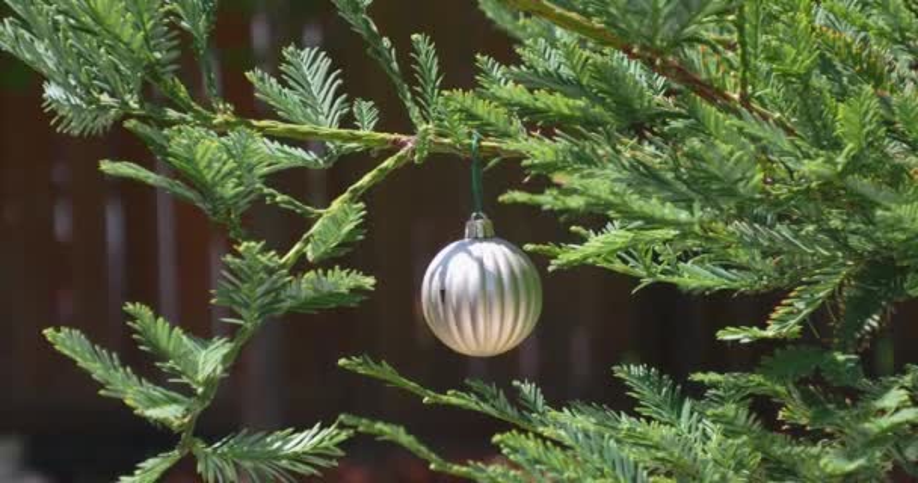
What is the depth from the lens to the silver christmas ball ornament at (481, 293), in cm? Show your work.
Edges: (438, 252), (524, 340)
Physical size across the line of sight ≈ 6.2 cm
Size in pixels = √((524 - 438)² + (340 - 252)²) = 123 px
Focal length ≈ 5020 px
Depth = focal length × physical size / size in pixels = 5020 × 6.2 / 123 = 253.0 cm
